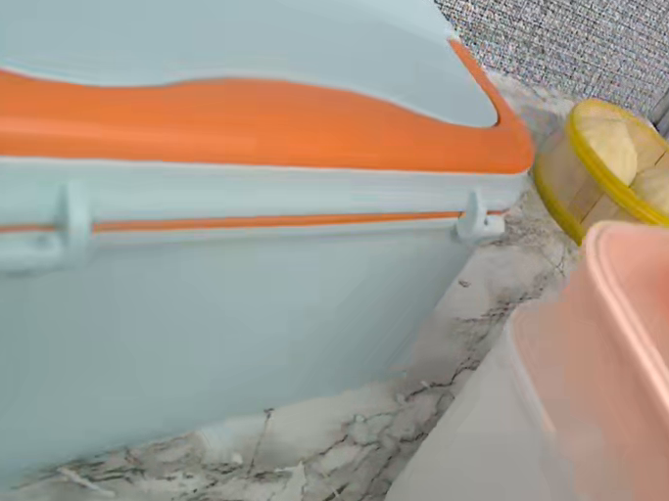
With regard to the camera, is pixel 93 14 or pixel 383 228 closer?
pixel 93 14

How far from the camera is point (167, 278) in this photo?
0.752 feet

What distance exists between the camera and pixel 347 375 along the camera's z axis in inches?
13.29

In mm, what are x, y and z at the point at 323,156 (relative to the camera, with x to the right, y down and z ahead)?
(-1, -28, 219)

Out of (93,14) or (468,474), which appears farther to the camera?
(468,474)

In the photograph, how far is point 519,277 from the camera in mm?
463

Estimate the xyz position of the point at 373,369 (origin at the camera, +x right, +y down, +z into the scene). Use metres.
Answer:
(0.022, 0.055, 0.346)

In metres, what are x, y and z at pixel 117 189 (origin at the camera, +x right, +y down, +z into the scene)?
(-0.049, -0.015, 0.194)

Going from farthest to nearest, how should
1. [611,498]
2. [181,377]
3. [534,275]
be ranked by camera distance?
[534,275], [181,377], [611,498]

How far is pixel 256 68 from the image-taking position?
0.736ft

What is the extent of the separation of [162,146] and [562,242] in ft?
1.275

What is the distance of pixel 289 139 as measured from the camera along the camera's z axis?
213 millimetres

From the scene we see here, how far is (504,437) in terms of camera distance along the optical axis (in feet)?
0.728

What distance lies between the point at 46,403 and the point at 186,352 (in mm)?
39

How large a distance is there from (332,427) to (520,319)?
141mm

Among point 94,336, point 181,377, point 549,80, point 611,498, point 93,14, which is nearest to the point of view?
point 611,498

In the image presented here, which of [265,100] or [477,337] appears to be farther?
[477,337]

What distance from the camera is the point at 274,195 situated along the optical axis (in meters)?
0.217

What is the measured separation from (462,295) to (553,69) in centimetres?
44.5

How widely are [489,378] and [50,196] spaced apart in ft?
0.436

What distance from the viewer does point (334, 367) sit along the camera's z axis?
0.327 metres

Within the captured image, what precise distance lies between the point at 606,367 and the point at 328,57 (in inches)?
5.54

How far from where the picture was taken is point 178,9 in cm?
22.7
